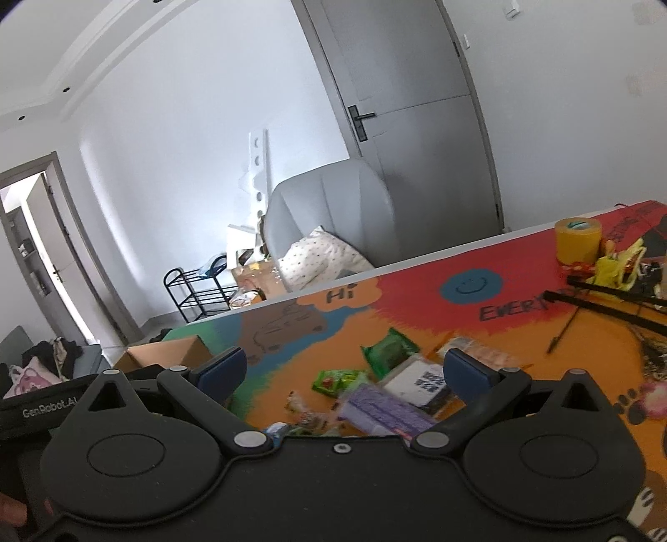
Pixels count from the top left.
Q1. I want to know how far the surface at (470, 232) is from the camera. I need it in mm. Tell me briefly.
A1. Looking through the camera, the surface at (470, 232) is about 1989 mm away.

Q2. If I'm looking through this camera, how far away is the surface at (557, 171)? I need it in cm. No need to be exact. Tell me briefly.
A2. The range from the camera to the surface at (557, 171) is 99 cm.

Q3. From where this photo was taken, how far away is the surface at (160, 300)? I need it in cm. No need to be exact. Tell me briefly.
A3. The distance from the camera to the surface at (160, 300) is 257 cm.

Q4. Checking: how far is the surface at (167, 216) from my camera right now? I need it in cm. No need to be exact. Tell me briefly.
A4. The surface at (167, 216) sits 216 cm from the camera.

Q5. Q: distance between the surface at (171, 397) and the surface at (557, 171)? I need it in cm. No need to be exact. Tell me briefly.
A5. The 3D distance between the surface at (171, 397) and the surface at (557, 171) comes to 136 cm.

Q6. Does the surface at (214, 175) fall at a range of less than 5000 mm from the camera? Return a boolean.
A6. True

